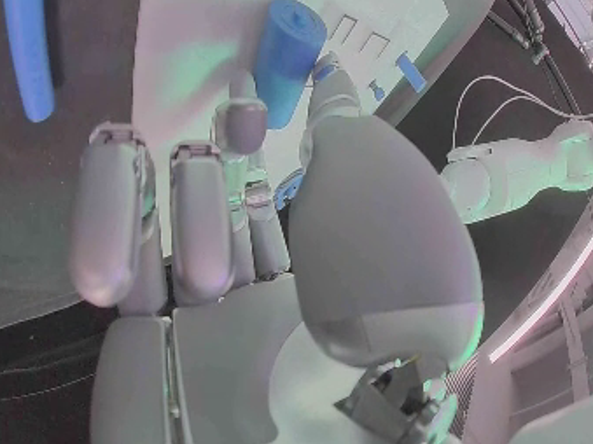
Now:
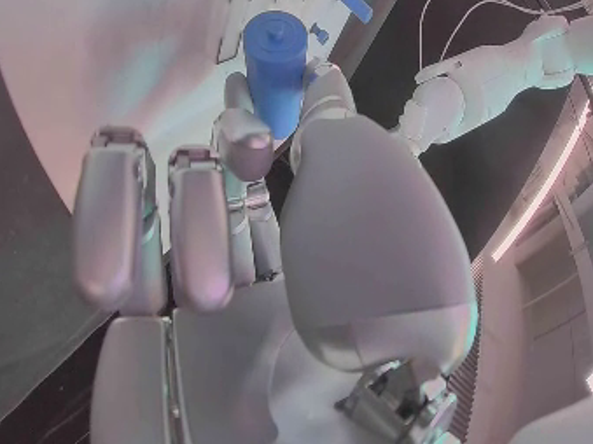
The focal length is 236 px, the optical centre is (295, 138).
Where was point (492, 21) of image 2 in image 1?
[524, 118]
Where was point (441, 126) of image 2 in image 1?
[466, 206]
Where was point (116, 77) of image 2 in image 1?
[225, 61]
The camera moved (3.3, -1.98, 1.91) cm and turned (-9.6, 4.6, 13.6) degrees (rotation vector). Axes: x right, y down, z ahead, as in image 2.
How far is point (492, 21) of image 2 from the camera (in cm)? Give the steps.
Match in image 1: (524, 118)
Lens distortion: too large to triangulate
Depth by eye ≈ 53.2 cm
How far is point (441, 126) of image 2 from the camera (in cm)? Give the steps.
Match in image 1: (466, 206)
Lens distortion: too large to triangulate
Depth by eye ≈ 34.0 cm
